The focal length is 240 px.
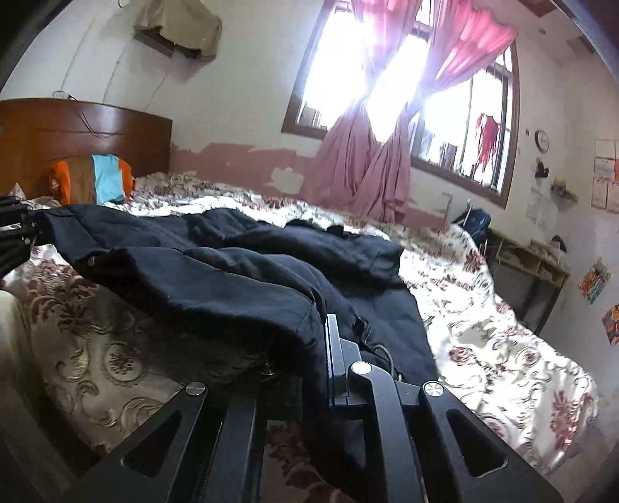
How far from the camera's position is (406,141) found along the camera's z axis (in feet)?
4.425

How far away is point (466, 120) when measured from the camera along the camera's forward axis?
1.311 meters

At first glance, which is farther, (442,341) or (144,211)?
(144,211)

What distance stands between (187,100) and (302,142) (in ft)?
3.416

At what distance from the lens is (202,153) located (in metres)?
1.531

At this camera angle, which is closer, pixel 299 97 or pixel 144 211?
pixel 144 211

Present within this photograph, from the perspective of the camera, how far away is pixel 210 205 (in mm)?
749

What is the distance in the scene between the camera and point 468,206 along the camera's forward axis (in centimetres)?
144.7

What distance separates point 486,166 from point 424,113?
64.0cm

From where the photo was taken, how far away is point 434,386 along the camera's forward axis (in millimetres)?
64

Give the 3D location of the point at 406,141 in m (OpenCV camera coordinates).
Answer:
(0.624, -0.795, 1.349)

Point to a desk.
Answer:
(530, 267)

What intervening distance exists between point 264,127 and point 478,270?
1.574 metres

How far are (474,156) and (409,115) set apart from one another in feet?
2.003

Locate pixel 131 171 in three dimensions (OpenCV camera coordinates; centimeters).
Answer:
(-113.4, -57.4, 111.5)

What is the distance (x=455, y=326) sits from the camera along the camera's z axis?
48.1 cm

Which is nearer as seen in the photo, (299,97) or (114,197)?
(114,197)

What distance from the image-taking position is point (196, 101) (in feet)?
4.564
